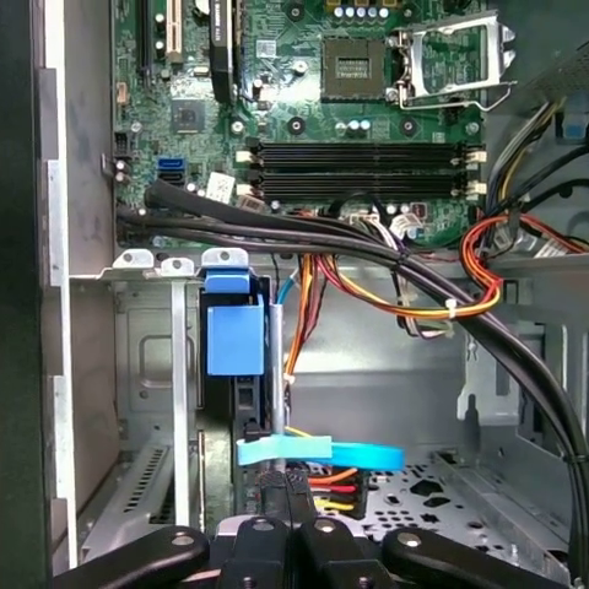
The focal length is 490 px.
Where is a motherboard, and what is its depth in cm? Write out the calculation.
Location: (259, 104)
Endpoints: (115, 120), (482, 123)
Size in the image = √((482 - 115)² + (123 - 120)²) = 367 px
Actual size ≈ 24.4 cm
Depth = focal length × actual size / size in the image = 490 × 24.4 / 367 = 32.6 cm
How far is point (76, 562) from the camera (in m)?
0.174
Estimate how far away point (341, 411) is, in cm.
34.3
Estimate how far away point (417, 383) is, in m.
0.345
